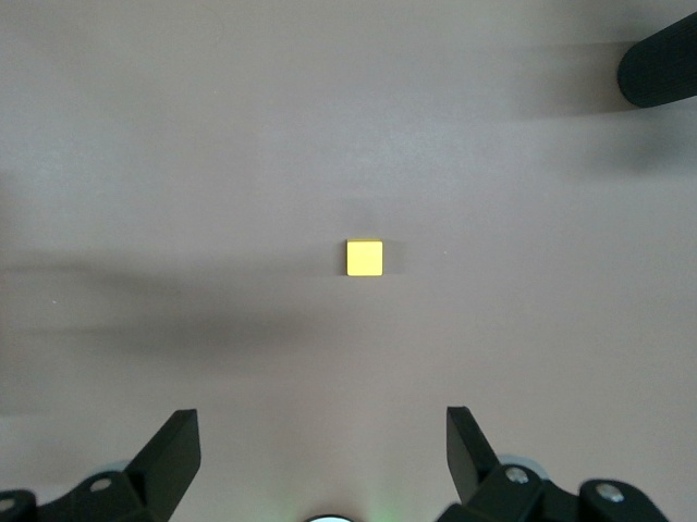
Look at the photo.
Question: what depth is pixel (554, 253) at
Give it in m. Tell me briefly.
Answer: The estimated depth of pixel (554, 253) from the camera is 0.665 m.

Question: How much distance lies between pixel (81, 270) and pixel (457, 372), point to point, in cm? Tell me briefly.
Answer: Measured in 3D, the distance from pixel (81, 270) to pixel (457, 372) is 62.7 cm.

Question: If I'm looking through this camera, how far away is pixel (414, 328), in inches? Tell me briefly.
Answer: Along the camera's viewing axis, pixel (414, 328) is 26.9 in out.

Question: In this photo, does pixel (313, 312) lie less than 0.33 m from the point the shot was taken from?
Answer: no

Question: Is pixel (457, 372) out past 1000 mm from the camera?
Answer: no

